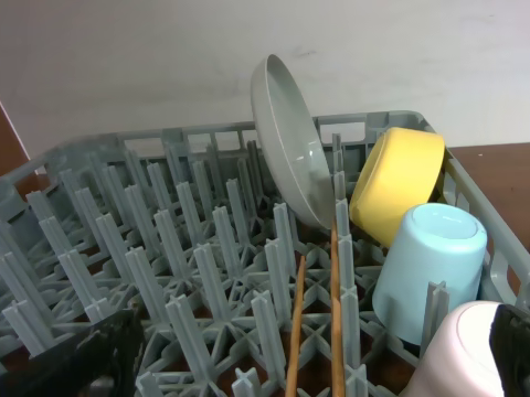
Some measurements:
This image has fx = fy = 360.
Input: If I wanted my jaws lined up with the small yellow bowl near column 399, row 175, how far would I slide sideways?
Output: Approximately 2.5 in to the right.
Input: How far to go forward till I'm level with the small yellow bowl?
Output: Estimated 7.9 in.
